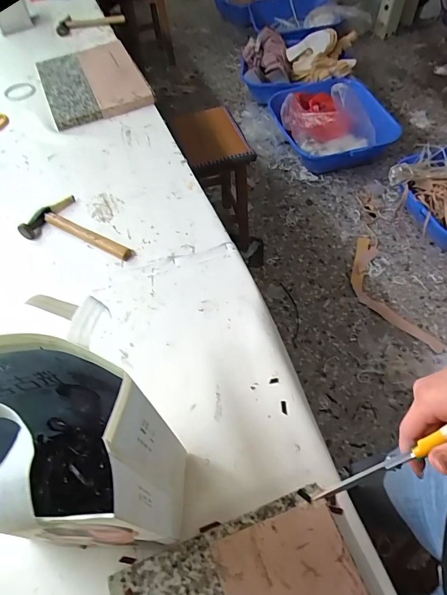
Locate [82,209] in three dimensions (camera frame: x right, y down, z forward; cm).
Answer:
(-31.9, -20.0, 86.1)

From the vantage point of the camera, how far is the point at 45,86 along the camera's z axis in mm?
1223

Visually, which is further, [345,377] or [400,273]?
[400,273]

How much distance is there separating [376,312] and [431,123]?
119.1 centimetres

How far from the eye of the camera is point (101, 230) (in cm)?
81.1

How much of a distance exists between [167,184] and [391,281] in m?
1.042

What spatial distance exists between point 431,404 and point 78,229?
0.718 m

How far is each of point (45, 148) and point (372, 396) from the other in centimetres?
124.0

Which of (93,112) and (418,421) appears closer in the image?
(418,421)

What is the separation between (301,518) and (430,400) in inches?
9.87

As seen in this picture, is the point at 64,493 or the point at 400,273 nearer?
the point at 64,493

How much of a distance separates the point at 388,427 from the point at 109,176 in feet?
3.640

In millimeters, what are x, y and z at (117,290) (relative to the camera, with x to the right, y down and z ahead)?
(-199, -14, 717)

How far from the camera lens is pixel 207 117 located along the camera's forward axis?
160.4 centimetres

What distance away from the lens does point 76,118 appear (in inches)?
42.59

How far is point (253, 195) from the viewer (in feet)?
6.148

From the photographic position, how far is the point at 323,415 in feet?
4.123

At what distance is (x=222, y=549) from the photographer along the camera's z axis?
460mm

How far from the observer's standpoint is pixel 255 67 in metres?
2.218

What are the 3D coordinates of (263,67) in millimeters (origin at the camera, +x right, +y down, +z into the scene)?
(224, -1281, 2112)

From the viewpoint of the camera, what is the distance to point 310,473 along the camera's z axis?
0.518m

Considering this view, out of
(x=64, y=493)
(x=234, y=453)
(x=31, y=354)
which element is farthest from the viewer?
(x=234, y=453)

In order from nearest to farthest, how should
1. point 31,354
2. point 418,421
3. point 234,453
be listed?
point 418,421, point 31,354, point 234,453
